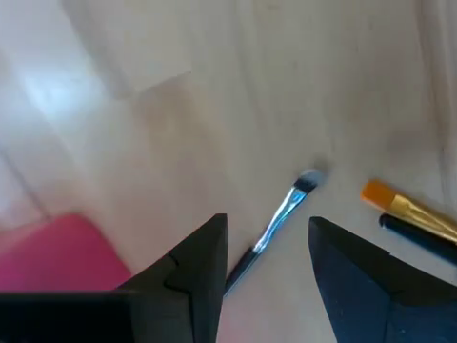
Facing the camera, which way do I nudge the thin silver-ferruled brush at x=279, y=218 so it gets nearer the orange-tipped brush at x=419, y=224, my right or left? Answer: left
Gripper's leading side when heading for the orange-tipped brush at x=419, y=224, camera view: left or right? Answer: right
